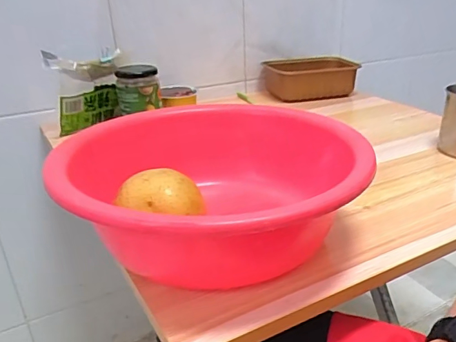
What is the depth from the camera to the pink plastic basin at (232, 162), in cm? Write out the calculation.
Opposite edges: (43, 170), (376, 170)
True size across the line of sight ≈ 30.5 cm
Size in pixels = 376 − 43 = 333 px
Focal length ≈ 450 px
Depth = focal length × true size ÷ size in pixels = 450 × 30.5 ÷ 333 = 41.2 cm
